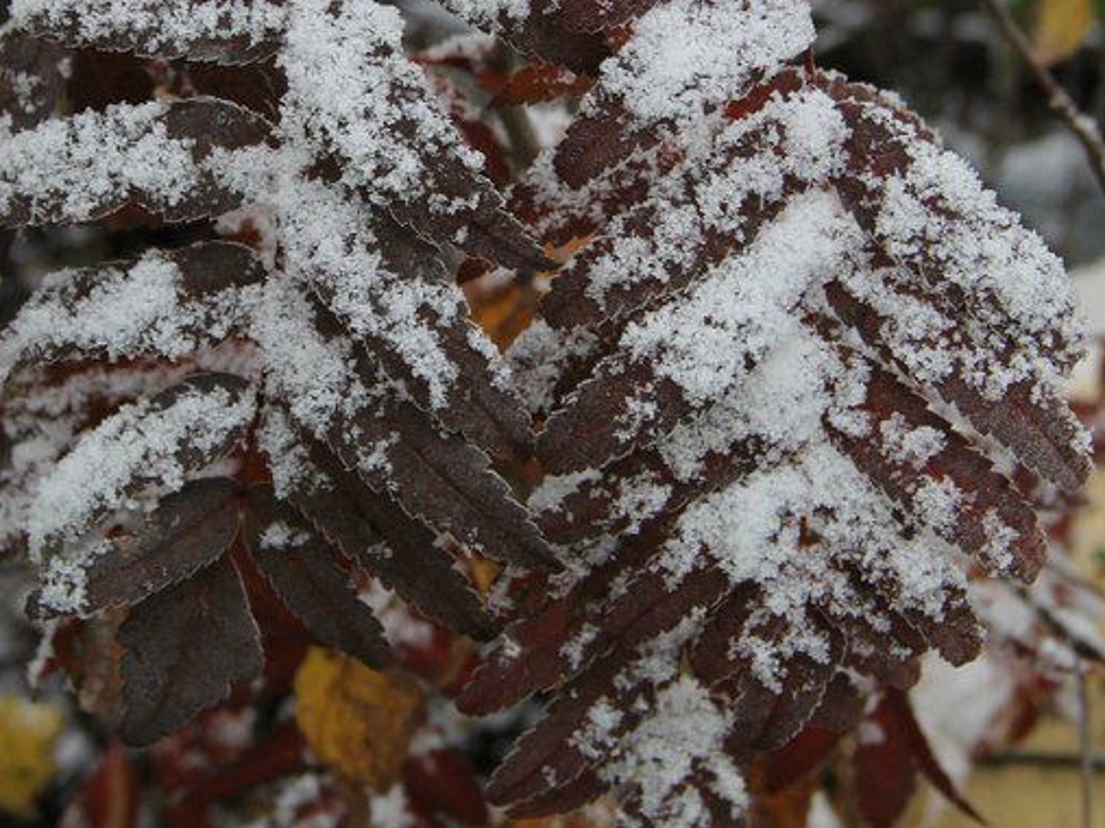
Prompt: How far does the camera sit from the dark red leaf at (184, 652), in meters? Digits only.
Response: 0.339

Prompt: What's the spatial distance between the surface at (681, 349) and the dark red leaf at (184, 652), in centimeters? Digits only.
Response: 8.5

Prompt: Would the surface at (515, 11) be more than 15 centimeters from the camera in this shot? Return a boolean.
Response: true

